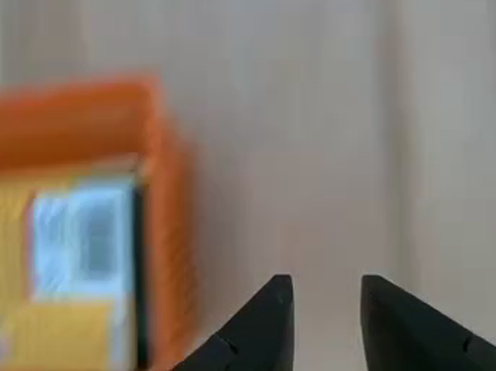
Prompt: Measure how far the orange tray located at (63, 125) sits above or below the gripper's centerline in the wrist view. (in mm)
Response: 25 mm up.

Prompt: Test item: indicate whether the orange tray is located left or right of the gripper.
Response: Left.

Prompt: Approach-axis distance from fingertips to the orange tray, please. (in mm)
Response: About 79 mm.

